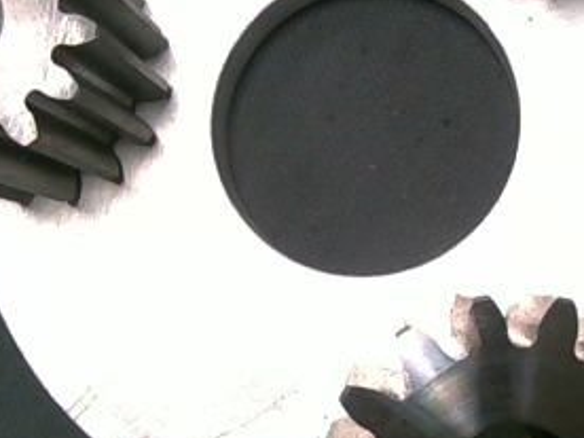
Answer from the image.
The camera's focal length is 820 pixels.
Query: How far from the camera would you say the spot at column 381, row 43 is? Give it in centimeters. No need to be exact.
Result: 15
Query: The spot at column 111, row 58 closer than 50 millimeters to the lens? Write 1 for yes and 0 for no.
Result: 0
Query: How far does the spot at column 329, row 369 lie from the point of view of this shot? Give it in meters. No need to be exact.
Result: 0.13
